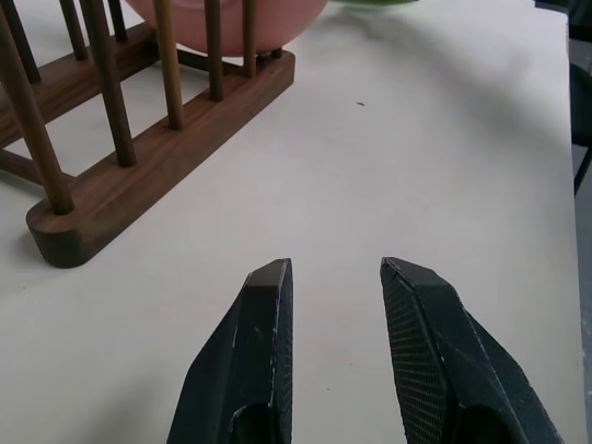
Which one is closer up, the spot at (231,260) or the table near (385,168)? spot at (231,260)
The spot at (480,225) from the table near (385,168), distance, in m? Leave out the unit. 0.061
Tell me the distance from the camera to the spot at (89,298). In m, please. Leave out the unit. 0.163
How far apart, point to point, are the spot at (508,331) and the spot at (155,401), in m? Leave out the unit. 0.136
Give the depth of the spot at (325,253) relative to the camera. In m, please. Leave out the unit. 0.192
